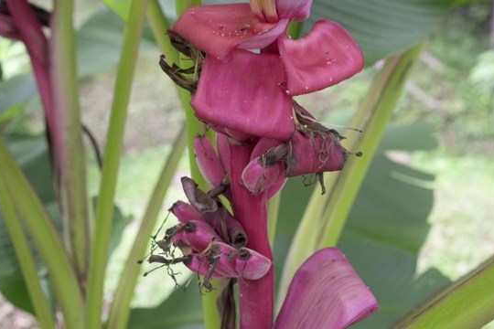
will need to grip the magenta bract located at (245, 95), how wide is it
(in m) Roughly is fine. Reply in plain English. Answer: The physical width of the magenta bract located at (245, 95) comes out to 0.06 m.
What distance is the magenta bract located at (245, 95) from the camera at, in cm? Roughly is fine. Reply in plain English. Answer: From where the picture was taken, the magenta bract located at (245, 95) is about 55 cm away.
